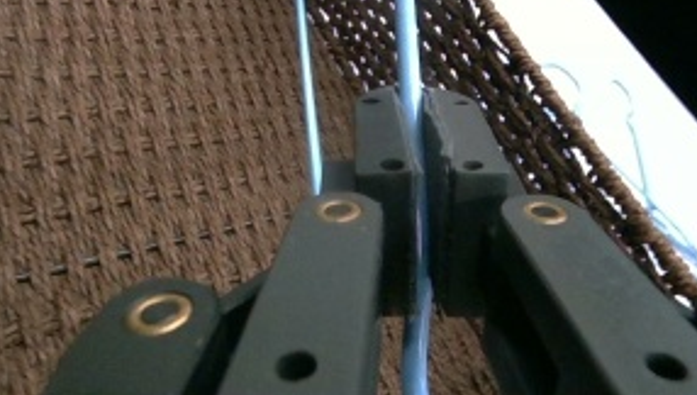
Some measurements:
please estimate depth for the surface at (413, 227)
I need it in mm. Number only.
91
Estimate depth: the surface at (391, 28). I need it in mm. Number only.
327
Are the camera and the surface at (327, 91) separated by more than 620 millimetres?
No
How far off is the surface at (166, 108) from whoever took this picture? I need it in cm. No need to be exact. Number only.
28
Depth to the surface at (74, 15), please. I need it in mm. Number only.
289
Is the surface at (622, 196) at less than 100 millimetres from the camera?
No
